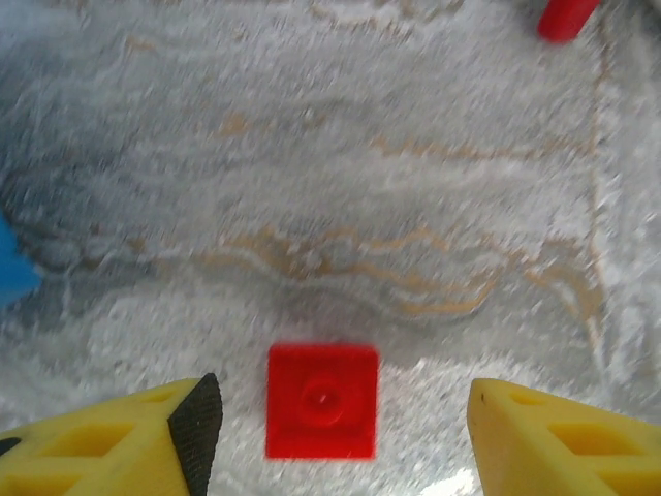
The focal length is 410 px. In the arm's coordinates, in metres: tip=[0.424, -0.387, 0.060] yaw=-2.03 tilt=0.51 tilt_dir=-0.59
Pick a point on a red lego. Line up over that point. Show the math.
Red lego: at (322, 384)
Where the gripper would land: (335, 377)
Gap right in the image: about -0.004 m
Gap up in the image: about -0.002 m
Image right, in the arm's axes = (cos(yaw), sin(yaw)) = (cos(-2.03), sin(-2.03)) = (-0.443, -0.896)
Image up, in the arm's axes = (-sin(yaw), cos(yaw)) = (0.896, -0.443)
Move = gap right * image right + gap up * image up = -0.004 * (-0.443, -0.896) + (-0.002) * (0.896, -0.443) = (0.000, 0.004) m
New position = tip + move = (0.424, -0.387) + (0.000, 0.004) = (0.424, -0.383) m
Length of the move = sqrt(0.000^2 + 0.004^2) = 0.004 m
Lined up before the move (within 0.02 m)? 0.004 < 0.02, so yes
